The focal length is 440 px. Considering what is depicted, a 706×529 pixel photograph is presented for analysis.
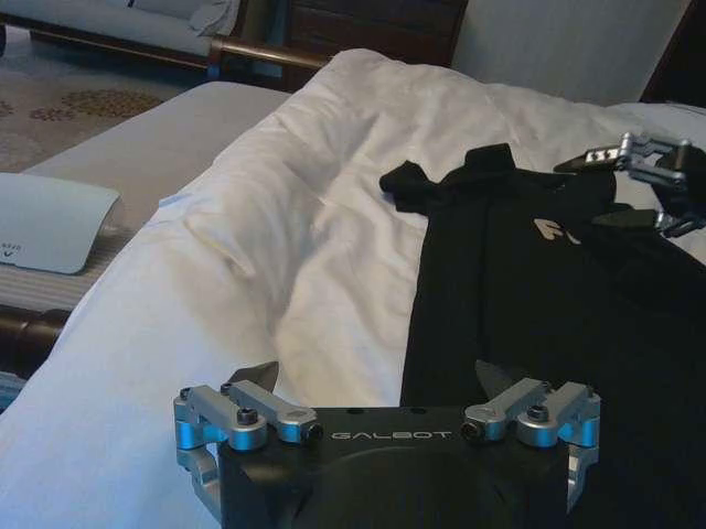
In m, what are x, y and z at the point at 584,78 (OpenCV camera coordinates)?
(1.783, -1.475, 3.335)

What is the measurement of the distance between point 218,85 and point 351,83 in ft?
2.282

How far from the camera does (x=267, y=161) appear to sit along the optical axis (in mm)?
479

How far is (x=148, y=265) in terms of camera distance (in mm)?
316

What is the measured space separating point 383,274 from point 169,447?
257 millimetres

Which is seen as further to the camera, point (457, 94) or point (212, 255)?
point (457, 94)

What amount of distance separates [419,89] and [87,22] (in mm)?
2683

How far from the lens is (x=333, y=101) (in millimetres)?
829

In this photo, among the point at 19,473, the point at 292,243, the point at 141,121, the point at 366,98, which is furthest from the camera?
the point at 141,121

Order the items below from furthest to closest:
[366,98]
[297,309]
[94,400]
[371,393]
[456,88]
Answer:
[456,88], [366,98], [297,309], [371,393], [94,400]

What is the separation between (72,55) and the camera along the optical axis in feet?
10.793

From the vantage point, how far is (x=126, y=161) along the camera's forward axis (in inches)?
36.12

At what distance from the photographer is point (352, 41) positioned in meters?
2.920

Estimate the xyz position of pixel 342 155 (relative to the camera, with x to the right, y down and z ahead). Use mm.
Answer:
(-17, -178, 684)

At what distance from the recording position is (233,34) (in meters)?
2.761

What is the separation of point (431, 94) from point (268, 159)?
0.814 metres

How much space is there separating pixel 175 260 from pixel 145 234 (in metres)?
0.077

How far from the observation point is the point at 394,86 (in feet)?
4.028

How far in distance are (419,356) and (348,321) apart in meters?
0.069

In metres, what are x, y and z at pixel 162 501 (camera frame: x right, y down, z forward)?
(-0.090, 0.111, 0.205)

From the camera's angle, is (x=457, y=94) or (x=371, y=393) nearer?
(x=371, y=393)

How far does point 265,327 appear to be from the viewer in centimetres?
31.4

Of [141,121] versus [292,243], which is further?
[141,121]
